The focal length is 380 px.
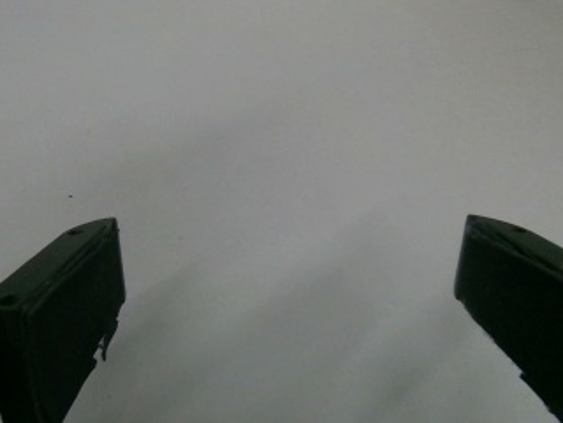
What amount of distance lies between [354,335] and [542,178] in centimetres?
11.0

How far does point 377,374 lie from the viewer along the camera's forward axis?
116 mm

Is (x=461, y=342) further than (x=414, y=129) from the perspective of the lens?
No

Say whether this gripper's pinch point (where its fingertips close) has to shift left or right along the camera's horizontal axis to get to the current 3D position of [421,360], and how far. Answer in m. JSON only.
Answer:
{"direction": "right", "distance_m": 0.042}

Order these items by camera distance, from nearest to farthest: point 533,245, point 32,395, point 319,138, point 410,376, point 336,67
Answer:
point 32,395 → point 533,245 → point 410,376 → point 319,138 → point 336,67

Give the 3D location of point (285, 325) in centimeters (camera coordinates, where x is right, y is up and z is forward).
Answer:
(0.1, -3.5, 11.9)

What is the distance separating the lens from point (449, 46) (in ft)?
0.684

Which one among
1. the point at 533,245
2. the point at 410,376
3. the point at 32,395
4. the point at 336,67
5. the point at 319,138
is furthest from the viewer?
the point at 336,67

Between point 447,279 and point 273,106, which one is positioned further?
point 273,106

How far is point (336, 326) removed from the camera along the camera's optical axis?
12.1 cm

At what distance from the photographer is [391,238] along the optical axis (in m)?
0.141

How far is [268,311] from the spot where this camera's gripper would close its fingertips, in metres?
0.025

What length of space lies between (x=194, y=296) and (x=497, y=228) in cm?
8.4

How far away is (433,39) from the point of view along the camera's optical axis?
8.26 inches

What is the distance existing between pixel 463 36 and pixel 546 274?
0.612 feet

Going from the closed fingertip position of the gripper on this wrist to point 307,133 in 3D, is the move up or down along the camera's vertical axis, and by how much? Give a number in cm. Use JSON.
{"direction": "up", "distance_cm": 4.0}

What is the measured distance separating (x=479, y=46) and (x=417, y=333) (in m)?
0.166

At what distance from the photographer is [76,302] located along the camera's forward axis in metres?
0.066

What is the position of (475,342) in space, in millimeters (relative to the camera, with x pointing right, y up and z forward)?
(61, -41, 125)

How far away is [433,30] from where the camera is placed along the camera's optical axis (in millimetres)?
215

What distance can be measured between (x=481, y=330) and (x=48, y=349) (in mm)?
124

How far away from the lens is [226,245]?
0.427 feet

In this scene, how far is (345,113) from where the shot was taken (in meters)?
0.171

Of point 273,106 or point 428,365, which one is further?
point 273,106

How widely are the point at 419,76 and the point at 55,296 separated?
186 millimetres

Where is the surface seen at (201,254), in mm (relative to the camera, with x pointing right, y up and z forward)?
(-27, -15, 127)

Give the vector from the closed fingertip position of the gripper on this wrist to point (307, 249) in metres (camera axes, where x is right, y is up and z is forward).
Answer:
(0.009, -0.006, 0.020)
